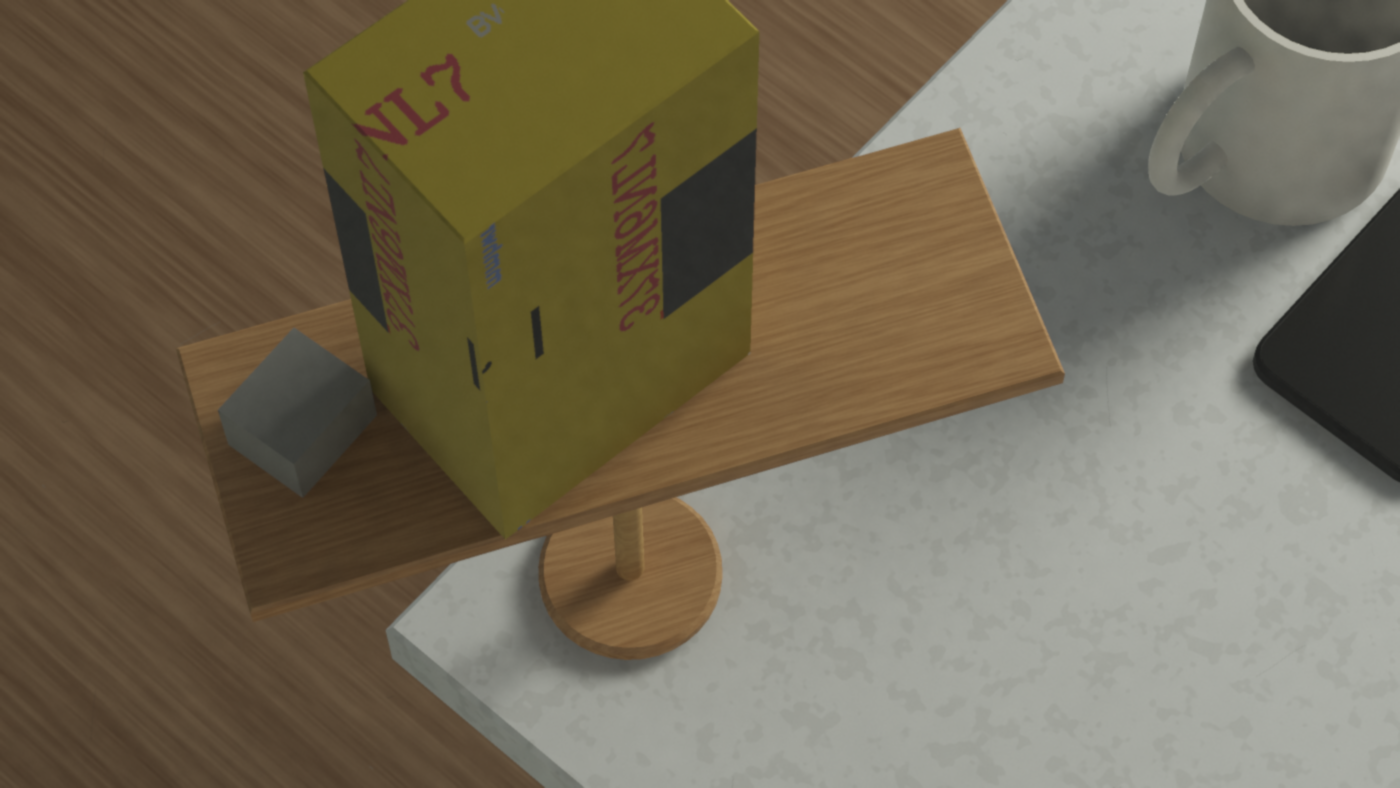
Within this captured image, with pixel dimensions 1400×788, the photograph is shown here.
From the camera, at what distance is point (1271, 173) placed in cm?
110.0

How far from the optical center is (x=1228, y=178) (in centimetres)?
111.7

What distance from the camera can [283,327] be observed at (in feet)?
3.045

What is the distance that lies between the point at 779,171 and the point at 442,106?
4.492ft

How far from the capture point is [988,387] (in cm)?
91.9

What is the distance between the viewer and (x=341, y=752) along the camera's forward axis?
193.4 centimetres

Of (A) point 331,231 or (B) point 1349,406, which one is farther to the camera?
(A) point 331,231

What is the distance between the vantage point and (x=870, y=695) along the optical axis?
1.047 m

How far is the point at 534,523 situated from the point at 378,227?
0.134m

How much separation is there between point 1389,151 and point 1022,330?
9.68 inches

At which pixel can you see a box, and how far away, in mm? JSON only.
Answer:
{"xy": [542, 225], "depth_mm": 765}

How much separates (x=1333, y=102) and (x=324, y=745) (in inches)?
40.84

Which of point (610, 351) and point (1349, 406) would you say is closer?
point (610, 351)

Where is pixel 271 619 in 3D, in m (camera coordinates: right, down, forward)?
(-0.271, 0.142, 1.974)

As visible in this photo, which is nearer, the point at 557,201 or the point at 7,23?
the point at 557,201

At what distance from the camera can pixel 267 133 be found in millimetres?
2135

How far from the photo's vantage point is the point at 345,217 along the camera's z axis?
0.818m

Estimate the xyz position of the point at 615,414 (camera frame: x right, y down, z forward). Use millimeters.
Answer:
(-24, 6, 885)
